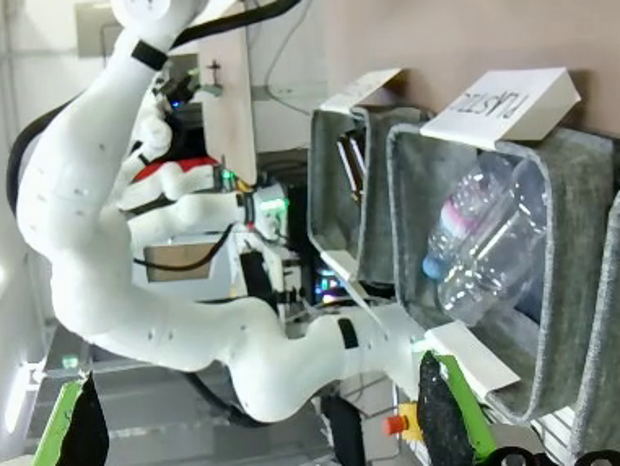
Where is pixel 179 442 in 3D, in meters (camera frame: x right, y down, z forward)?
(-0.978, 1.617, 4.295)

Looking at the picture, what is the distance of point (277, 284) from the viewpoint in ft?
6.596

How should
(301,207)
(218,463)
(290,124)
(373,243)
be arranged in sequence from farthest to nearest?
(218,463) → (290,124) → (301,207) → (373,243)

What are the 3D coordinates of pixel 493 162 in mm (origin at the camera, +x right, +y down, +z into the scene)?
(181, -69, 561)

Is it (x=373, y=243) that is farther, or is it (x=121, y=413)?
(x=121, y=413)

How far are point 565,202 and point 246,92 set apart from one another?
1734mm

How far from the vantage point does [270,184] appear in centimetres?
200.6

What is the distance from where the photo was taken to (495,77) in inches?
20.88

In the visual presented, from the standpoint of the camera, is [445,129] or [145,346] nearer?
[445,129]

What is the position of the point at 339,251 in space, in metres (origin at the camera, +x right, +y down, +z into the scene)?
(0.043, 0.027, 0.870)

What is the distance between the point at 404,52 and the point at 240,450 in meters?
4.018

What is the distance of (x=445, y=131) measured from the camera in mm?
520

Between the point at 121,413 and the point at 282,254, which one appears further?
the point at 121,413

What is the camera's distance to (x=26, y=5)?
4.846 meters

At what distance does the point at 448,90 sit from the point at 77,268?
49.4 centimetres

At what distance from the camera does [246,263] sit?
7.106 feet

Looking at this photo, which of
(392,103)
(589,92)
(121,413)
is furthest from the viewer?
(121,413)

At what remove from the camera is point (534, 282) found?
1.824 ft

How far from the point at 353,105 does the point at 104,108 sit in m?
0.328

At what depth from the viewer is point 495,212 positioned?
1.807 feet

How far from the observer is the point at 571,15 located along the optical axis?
1.511 ft

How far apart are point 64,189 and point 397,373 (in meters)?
0.666

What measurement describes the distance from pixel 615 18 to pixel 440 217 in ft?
0.931
